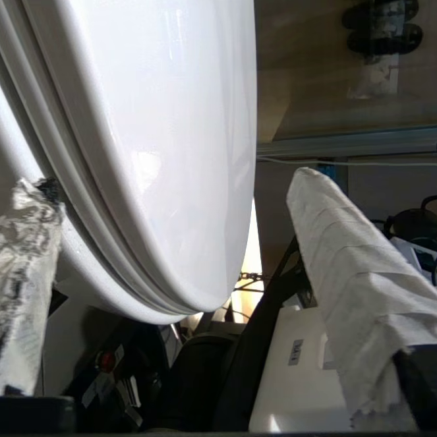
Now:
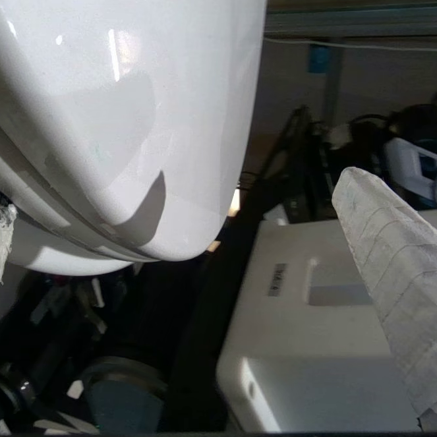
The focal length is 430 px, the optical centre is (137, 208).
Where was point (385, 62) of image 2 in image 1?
[387, 176]
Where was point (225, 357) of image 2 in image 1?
[255, 416]
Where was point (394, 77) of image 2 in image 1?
[397, 189]
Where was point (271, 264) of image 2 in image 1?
[290, 341]
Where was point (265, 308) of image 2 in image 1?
[287, 374]
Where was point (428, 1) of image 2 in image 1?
[415, 125]
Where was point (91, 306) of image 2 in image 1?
[130, 404]
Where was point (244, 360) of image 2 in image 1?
[271, 416]
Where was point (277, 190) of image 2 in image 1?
[293, 282]
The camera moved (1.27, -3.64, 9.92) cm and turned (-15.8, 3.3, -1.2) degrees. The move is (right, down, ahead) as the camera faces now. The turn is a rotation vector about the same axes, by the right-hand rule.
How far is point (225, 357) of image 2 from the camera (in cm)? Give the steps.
In image 1: (255, 416)
Lens distortion: small
With the camera's turn undone = (255, 416) rotated by (15.8, -3.3, 1.2) degrees = (217, 284)
Disparity in y = 284 - 357 = -73 px
Pixels from centre = 284 - 208 = 76 px
Depth = (focal length * move down - pixels from centre * move ahead) / disparity = (430 * (-3.64) - 76 * 9.92) / (-73) = (-1565.2 - 753.92) / (-73) = -2319.12 / (-73) = 31.8 cm
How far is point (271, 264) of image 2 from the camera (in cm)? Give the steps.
In image 1: (290, 341)
Lens distortion: small
With the camera's turn undone = (290, 341) rotated by (15.8, -3.3, 1.2) degrees = (255, 220)
Disparity in y = 220 - 264 = -44 px
Pixels from centre = 220 - 208 = 12 px
Depth = (focal length * move down - pixels from centre * move ahead) / disparity = (430 * (-3.64) - 12 * 9.92) / (-44) = (-1565.2 - 119.04) / (-44) = -1684.24 / (-44) = 38.3 cm
